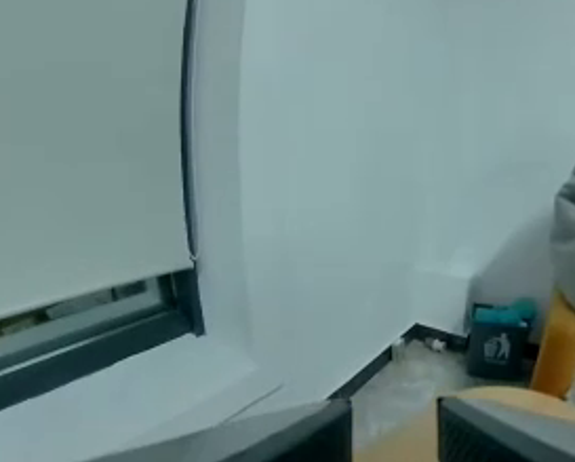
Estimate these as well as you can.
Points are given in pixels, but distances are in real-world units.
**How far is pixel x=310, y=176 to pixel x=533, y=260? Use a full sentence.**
The actual distance between pixel x=310, y=176 and pixel x=533, y=260 is close to 1.068 m.

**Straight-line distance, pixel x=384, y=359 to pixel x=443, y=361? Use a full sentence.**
The distance separating pixel x=384, y=359 and pixel x=443, y=361 is roughly 0.287 m.

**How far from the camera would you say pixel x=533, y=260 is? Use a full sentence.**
Judging by eye, pixel x=533, y=260 is 1.092 m from the camera.

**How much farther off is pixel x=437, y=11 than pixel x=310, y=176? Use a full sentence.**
Pixel x=437, y=11 is more remote from the camera than pixel x=310, y=176 by 0.308 m.

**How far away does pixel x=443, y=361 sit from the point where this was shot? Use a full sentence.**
Measured from the camera, pixel x=443, y=361 is 1.269 m away.

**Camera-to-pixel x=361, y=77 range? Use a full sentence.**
Judging by eye, pixel x=361, y=77 is 0.879 m from the camera.

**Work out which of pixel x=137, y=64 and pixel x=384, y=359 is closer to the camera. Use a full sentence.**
Between pixel x=137, y=64 and pixel x=384, y=359, the lens is nearest to pixel x=137, y=64.

